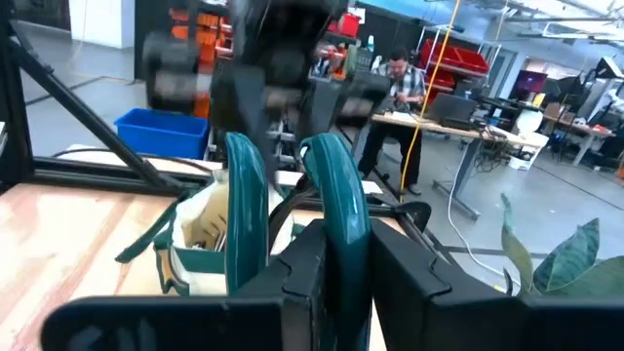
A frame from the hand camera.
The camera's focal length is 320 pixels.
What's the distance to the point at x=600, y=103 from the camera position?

4.65 meters.

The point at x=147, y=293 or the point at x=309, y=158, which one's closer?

The point at x=309, y=158.

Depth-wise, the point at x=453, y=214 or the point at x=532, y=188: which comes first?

The point at x=453, y=214.

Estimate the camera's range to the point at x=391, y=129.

2.64 meters.

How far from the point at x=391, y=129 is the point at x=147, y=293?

2.47 meters.

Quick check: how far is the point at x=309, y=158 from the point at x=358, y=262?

0.04 meters.

